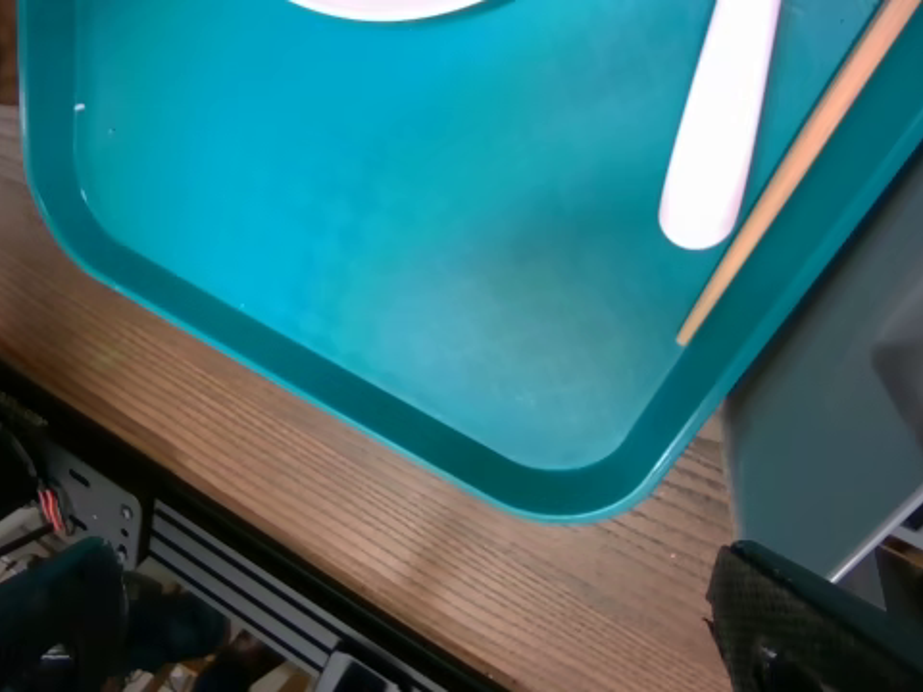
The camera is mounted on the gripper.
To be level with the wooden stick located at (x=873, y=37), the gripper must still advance 0.10 metres.
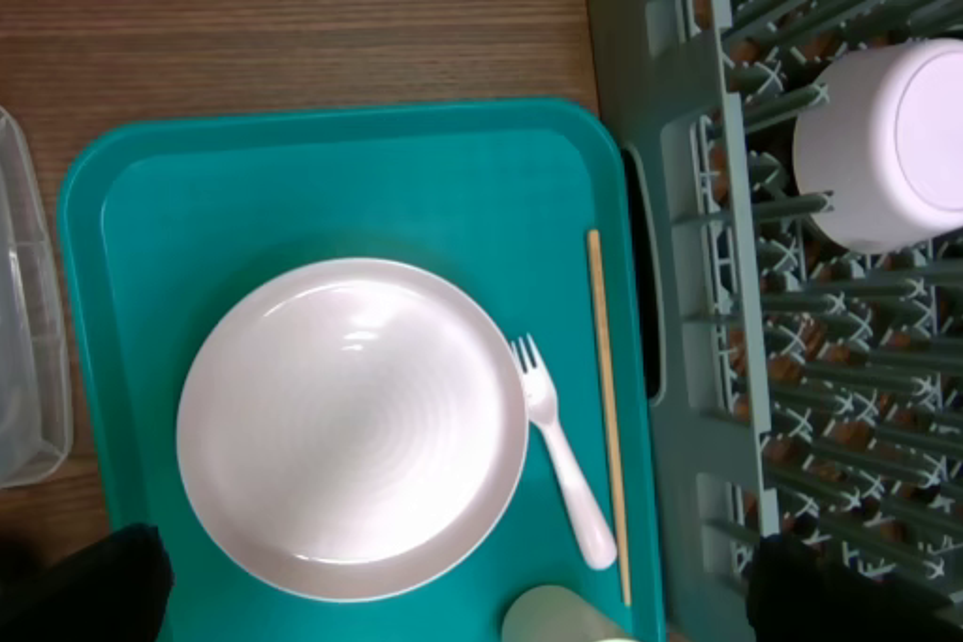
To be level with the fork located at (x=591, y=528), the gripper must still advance 0.22 metres.
